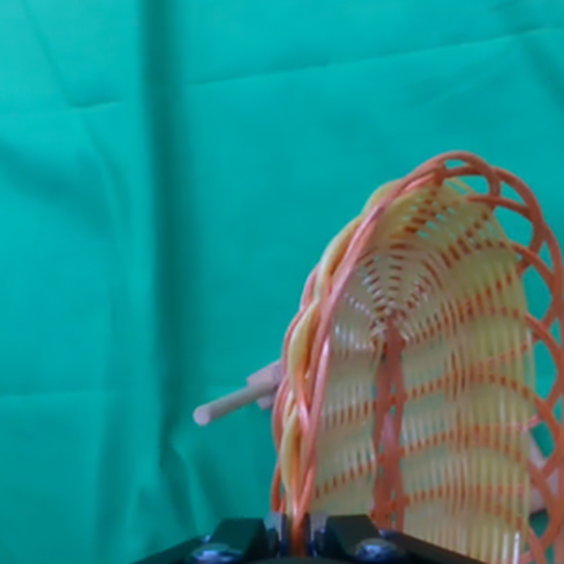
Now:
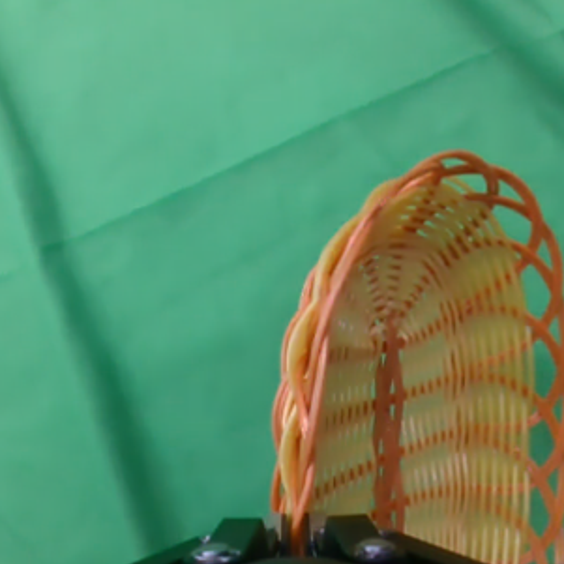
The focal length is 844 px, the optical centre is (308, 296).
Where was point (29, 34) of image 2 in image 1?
out of view
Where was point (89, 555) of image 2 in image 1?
[96, 74]
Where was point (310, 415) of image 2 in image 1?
moved
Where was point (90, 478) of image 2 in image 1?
[117, 4]
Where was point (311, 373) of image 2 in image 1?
moved
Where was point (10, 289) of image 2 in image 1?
out of view
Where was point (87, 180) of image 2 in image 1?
out of view
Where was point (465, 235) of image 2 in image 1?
moved
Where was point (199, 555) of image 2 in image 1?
on the gripper
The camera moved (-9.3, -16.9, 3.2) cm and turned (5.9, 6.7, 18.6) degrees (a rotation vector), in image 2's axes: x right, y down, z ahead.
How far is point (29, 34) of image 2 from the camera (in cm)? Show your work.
Same point in image 1: out of view, so can't triangulate
Depth ≈ 46.3 cm
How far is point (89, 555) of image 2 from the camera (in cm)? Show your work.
Same point in image 1: (96, 74)
Lens distortion: small
Without the rotation = (96, 74) rotated by (-5.9, -6.7, -18.6) degrees = (-54, 253)
Shift in y = 253 - 555 = -302 px
Pixels from centre = 253 - 296 = -43 px
Depth = (focal length * move down - pixels from centre * move ahead) / shift = (844 * (-16.9) - (-43) * 3.2) / (-302) = (-14263.6 - (-137.6)) / (-302) = -14126 / (-302) = 46.8 cm
